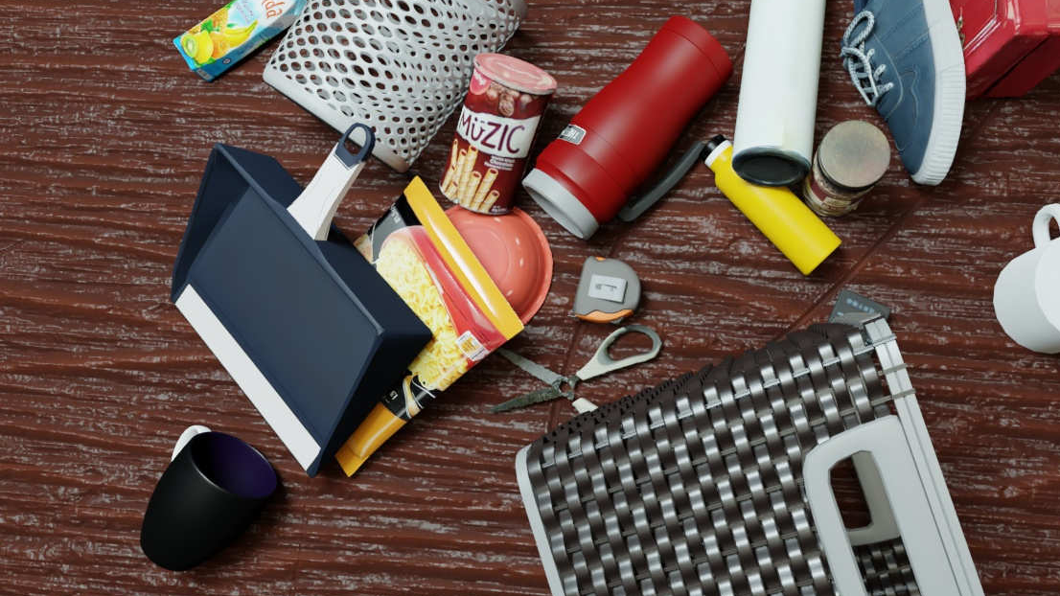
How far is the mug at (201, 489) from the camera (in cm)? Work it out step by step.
Edges: (239, 438), (173, 570)
True size across the line of sight ≈ 12.8 cm
Size in the image = √((239 - 173)² + (570 - 438)²) = 148 px
Focal length ≈ 880 px
Distance = focal length · true size / size in the image = 880 · 12.8 / 148 = 76.1 cm
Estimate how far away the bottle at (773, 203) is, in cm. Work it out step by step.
Edges: (708, 142), (825, 259)
True size across the line of sight ≈ 14.6 cm
Size in the image = √((825 - 708)² + (259 - 142)²) = 165 px
Distance = focal length · true size / size in the image = 880 · 14.6 / 165 = 77.9 cm
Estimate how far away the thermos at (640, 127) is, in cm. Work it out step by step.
Edges: (710, 33), (547, 215)
True size across the line of sight ≈ 21.6 cm
Size in the image = √((710 - 547)² + (215 - 33)²) = 244 px
Distance = focal length · true size / size in the image = 880 · 21.6 / 244 = 77.9 cm
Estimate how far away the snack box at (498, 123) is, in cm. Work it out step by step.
Edges: (521, 59), (470, 211)
True size across the line of sight ≈ 13.8 cm
Size in the image = √((521 - 470)² + (211 - 59)²) = 160 px
Distance = focal length · true size / size in the image = 880 · 13.8 / 160 = 75.9 cm
